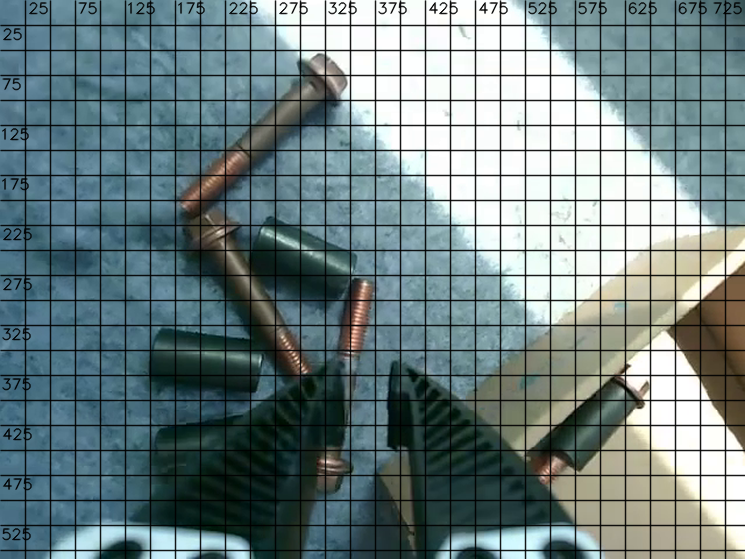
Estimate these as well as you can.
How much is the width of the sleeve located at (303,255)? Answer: About 0.017 m
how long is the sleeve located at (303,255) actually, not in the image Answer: About 0.034 m
